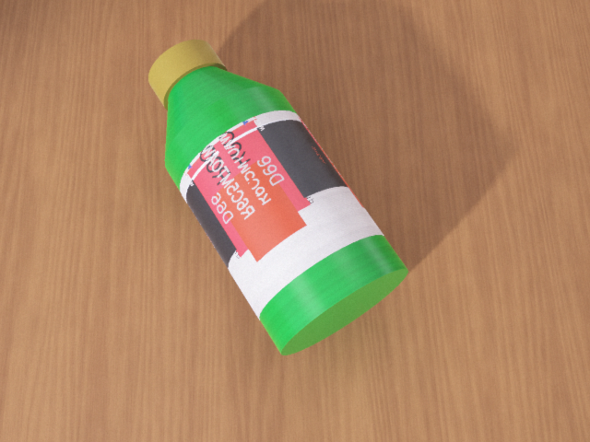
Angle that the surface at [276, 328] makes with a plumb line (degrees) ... 22
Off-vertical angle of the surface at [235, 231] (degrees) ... 43
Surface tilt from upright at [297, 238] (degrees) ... 79
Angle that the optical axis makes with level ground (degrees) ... 69
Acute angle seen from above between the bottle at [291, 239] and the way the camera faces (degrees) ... 32
